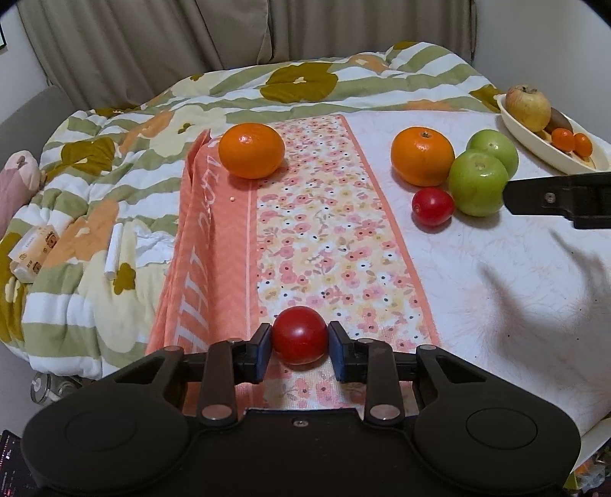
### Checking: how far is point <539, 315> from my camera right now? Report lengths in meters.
That's 0.149 meters.

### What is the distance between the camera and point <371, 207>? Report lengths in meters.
The camera is 0.225 meters from point <371, 207>.

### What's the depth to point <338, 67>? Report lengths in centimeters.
Estimated at 77.5 centimeters.

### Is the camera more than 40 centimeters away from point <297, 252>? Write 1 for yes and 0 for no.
0

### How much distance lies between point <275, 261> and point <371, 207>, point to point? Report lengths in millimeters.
Estimated: 90 millimeters.

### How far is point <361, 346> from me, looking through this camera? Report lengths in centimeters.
About 11.0 centimeters from the camera.

